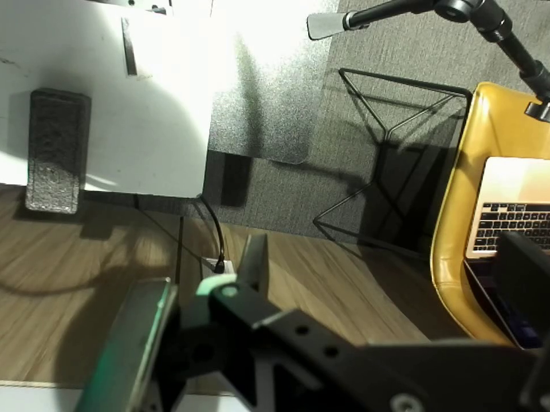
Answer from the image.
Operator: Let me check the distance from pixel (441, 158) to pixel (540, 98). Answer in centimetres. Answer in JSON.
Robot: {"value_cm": 115.0}
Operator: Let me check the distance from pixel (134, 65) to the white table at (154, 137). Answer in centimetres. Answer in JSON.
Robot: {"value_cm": 7.7}
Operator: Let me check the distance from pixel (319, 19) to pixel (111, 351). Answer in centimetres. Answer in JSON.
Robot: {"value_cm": 50.7}
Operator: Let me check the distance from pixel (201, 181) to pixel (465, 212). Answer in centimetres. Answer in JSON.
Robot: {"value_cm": 50.0}
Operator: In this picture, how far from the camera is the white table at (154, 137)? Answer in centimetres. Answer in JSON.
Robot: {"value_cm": 48.1}
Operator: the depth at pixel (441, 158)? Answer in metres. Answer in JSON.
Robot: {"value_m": 1.515}
